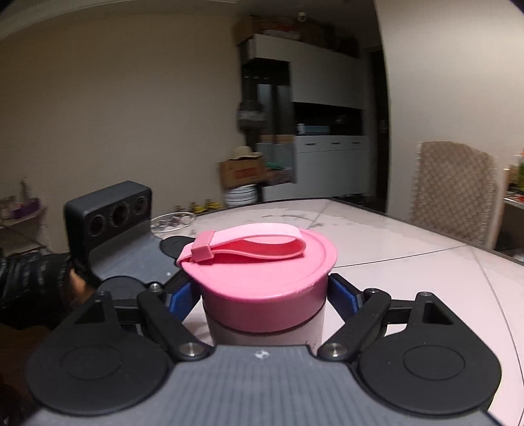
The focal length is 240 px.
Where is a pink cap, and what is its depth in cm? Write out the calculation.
Position in the image: (262, 279)
Opposite edges: (193, 279), (327, 277)
Apparent size = √((327 - 193)² + (279 - 277)²) = 134 px
Actual size ≈ 6.8 cm
Distance from the camera = focal length · actual size / apparent size = 240 · 6.8 / 134 = 12.2 cm
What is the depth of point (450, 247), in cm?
38.8
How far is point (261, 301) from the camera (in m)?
0.103
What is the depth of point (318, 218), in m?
0.589
